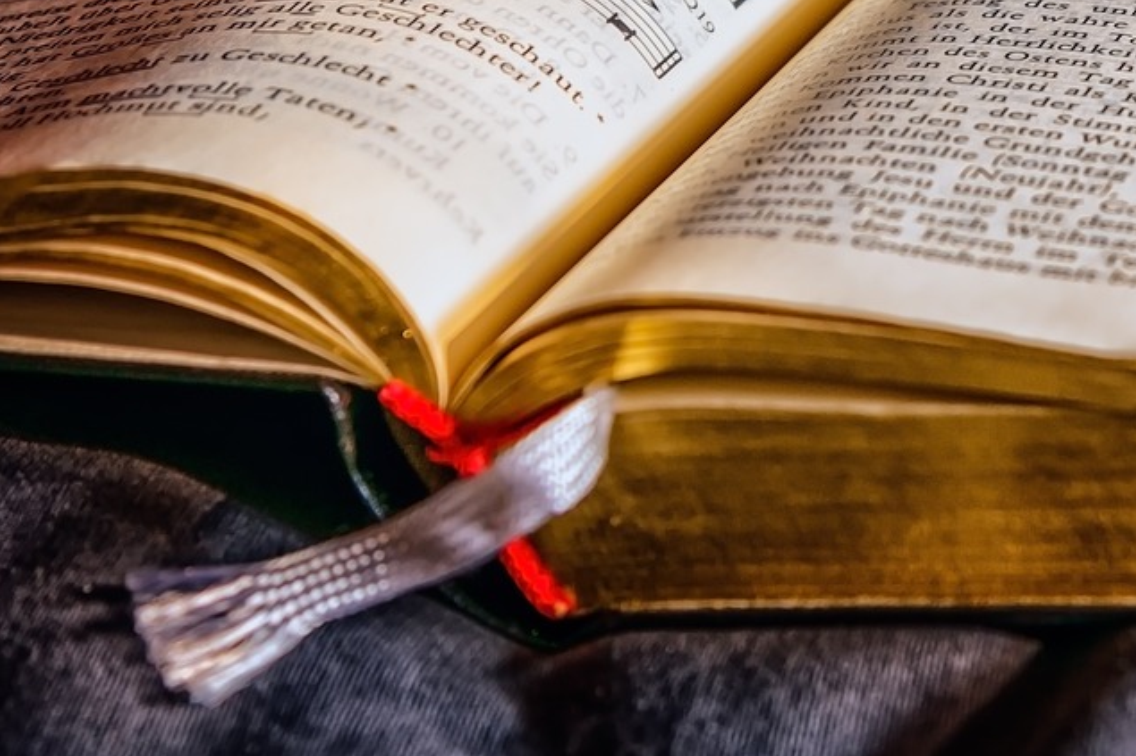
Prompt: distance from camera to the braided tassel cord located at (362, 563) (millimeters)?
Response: 220 mm.

